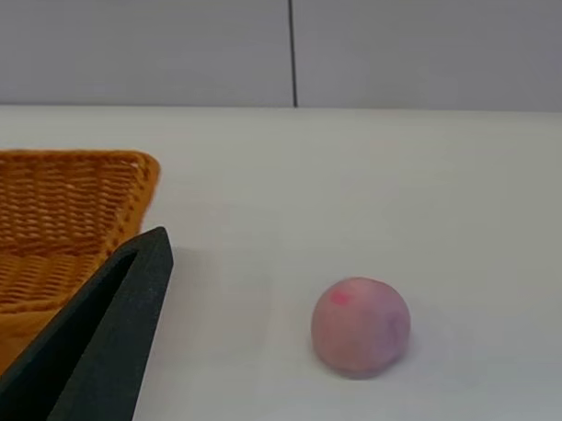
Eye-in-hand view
The small round pale pink peach — depth? (Unit: centimetres) Leave out the unit. 32.9
For a 10 cm opening, is the small round pale pink peach narrow enough? Yes or no? yes
